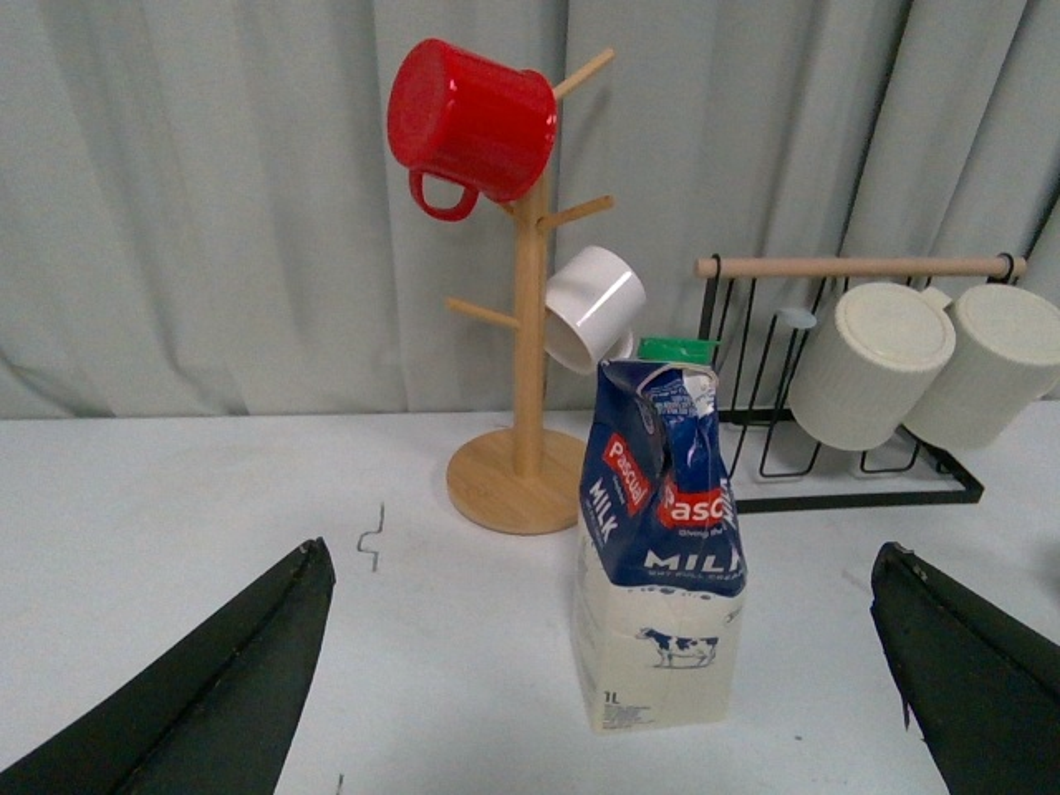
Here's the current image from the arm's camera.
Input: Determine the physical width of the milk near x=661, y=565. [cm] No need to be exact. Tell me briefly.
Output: For the milk near x=661, y=565, the width is 8cm.
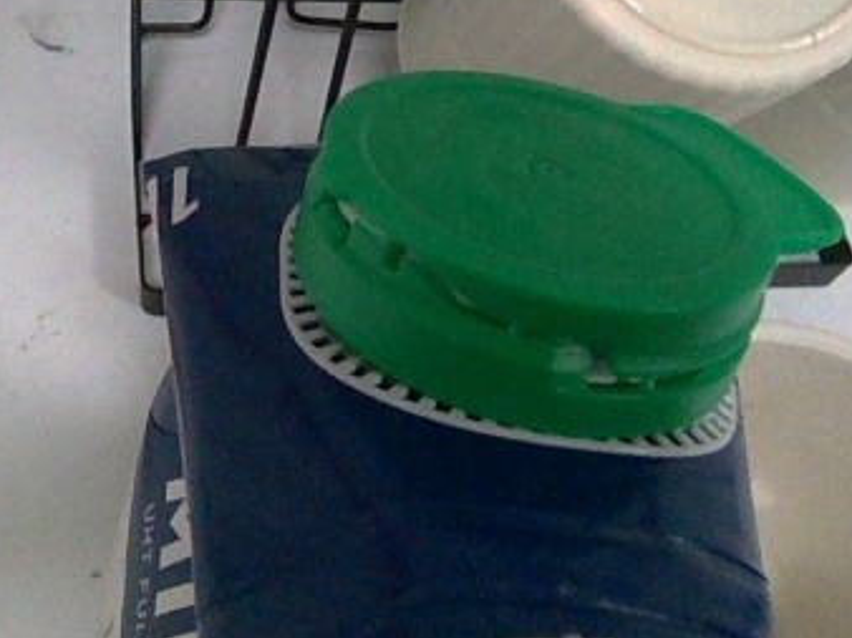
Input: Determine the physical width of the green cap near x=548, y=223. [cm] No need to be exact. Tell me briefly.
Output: For the green cap near x=548, y=223, the width is 4cm.
